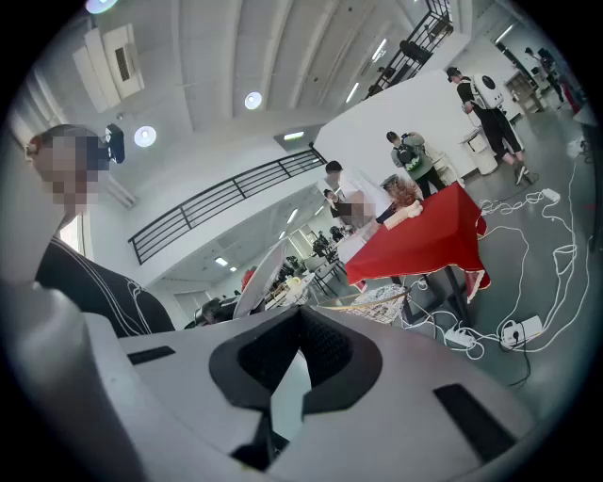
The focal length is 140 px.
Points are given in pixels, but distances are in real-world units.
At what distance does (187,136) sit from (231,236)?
3555 mm

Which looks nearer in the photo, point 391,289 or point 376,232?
point 391,289

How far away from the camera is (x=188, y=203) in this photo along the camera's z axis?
2.872m

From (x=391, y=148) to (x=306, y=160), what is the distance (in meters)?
2.539

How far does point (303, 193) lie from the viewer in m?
4.203

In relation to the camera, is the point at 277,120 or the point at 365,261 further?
the point at 277,120

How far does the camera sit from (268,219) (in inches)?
166.83

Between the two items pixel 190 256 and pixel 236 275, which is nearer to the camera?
pixel 190 256

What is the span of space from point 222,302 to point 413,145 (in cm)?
294.7

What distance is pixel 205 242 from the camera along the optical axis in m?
2.717

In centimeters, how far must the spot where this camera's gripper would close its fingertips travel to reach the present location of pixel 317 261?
270.8

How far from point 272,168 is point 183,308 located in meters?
4.760

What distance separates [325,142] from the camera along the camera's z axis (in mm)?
3975

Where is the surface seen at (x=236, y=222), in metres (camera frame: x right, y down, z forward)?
(-1.450, -0.323, 3.023)

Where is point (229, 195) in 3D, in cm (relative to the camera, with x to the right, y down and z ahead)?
(-181.5, -105.0, 328.4)

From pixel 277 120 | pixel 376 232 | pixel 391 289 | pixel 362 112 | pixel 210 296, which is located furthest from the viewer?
pixel 210 296

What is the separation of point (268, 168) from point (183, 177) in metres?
2.351

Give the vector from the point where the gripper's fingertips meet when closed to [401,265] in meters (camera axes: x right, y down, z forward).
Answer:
(0.477, 0.083, 0.475)

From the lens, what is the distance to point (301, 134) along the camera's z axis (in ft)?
15.165

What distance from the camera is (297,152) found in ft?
14.111

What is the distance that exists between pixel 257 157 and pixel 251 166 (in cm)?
38.9

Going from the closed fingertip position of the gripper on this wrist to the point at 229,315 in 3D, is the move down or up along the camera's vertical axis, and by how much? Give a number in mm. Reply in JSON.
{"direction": "down", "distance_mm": 96}

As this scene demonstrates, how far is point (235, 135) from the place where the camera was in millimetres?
3708

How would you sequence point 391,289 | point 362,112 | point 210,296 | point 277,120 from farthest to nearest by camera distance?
1. point 210,296
2. point 277,120
3. point 362,112
4. point 391,289

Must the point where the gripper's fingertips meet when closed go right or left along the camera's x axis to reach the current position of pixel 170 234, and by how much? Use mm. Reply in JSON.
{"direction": "left", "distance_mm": 3034}

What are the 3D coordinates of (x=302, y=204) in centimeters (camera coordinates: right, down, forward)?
(4.5, -114.3, 495.0)

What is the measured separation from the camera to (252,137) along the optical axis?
3.885 meters
